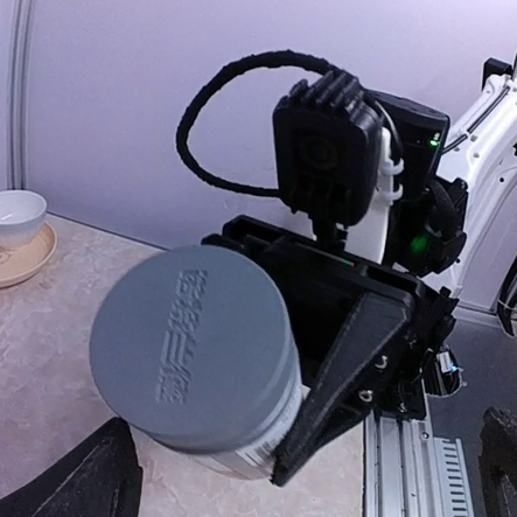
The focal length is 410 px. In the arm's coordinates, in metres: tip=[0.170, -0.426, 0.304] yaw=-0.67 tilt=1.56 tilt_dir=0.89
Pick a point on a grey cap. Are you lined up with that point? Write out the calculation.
Grey cap: at (194, 362)
Where the gripper would land if lowered straight down: below the image
Gap right in the image ~ -0.030 m
Gap up in the image ~ 0.004 m
Image right, in the arm's axes = (cos(yaw), sin(yaw)) = (cos(-0.67), sin(-0.67)) = (0.784, -0.621)
Image up, in the arm's axes = (-sin(yaw), cos(yaw)) = (0.621, 0.784)
Move = gap right * image right + gap up * image up = -0.030 * (0.784, -0.621) + 0.004 * (0.621, 0.784) = (-0.021, 0.022) m
Target = tip + move = (0.170, -0.426) + (-0.021, 0.022) = (0.149, -0.404) m
Distance to move = sqrt((-0.021)**2 + 0.022**2) = 0.030 m
Lined up (within 0.02 m)? 0.030 >= 0.02, so no
